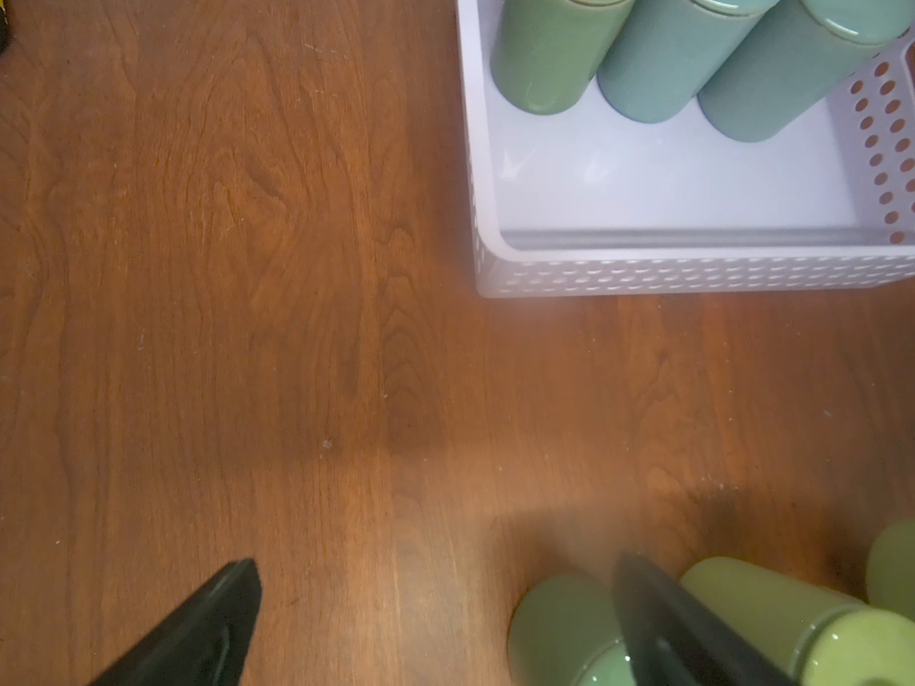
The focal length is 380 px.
| left-right and up-down from the gripper axis to the green canister near column 556, row 36 (m; use signs: + is right and down) | (+0.072, -0.143) |
| gripper advance to level with the green canister near column 556, row 36 (m) | 0.232 |
